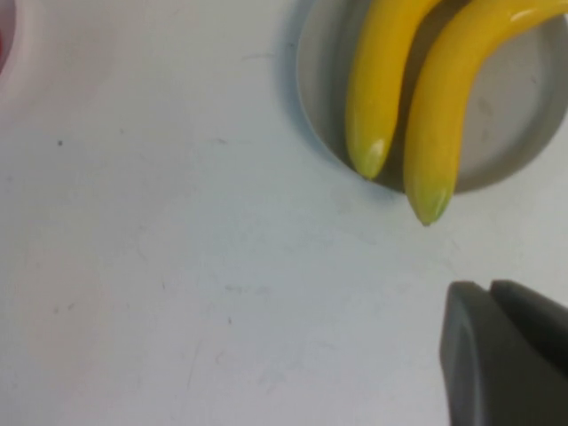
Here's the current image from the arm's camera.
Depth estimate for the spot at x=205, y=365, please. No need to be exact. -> 39 cm.
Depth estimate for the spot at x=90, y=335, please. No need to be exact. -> 40 cm.
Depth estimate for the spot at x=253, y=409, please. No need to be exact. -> 39 cm.
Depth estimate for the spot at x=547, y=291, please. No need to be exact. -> 38 cm.
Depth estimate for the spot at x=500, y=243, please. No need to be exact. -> 38 cm.
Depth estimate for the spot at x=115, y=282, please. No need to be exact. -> 40 cm.
